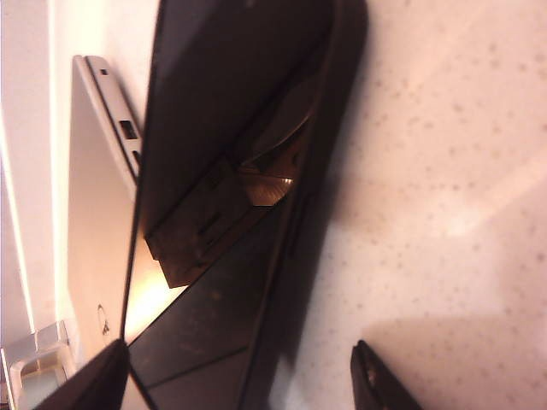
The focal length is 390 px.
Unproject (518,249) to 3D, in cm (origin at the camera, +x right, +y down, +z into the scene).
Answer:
(4.3, 0.8, 7.1)

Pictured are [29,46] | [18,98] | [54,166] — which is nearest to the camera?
[29,46]

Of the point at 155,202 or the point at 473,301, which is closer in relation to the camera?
the point at 473,301

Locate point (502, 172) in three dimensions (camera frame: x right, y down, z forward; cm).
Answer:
(4.1, -0.6, 7.1)

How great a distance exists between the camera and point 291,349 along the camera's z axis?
0.443 ft

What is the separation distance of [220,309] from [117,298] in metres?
0.15

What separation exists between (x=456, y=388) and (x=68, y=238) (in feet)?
1.19

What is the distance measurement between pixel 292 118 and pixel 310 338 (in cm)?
7.0

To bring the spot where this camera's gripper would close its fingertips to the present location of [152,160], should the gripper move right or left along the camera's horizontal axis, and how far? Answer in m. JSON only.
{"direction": "left", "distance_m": 0.038}

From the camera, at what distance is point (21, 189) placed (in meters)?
0.53

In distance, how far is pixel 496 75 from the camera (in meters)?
0.07

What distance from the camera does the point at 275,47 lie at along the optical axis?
9.8cm

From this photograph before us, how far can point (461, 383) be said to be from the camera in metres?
0.09

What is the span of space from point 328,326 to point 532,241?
0.06 m

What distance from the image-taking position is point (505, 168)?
0.07 metres

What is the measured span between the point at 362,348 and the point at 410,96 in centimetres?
6.1

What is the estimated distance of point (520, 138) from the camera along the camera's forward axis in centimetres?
6.7

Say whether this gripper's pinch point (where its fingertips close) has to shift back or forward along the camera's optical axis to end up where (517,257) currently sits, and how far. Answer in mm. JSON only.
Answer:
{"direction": "back", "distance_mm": 25}

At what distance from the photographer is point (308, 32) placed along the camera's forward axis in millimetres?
91

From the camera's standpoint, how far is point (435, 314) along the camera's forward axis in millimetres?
87

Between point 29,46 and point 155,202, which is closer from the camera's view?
point 155,202

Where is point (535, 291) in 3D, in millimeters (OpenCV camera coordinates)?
(46, 16, 70)

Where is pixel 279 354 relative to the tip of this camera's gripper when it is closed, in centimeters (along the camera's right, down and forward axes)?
(0.9, 1.7, 4.4)

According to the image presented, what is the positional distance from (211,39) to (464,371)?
106 mm

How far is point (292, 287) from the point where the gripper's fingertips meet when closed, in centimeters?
2.9

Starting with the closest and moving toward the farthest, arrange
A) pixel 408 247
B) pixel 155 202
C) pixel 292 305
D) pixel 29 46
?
pixel 408 247 < pixel 292 305 < pixel 155 202 < pixel 29 46
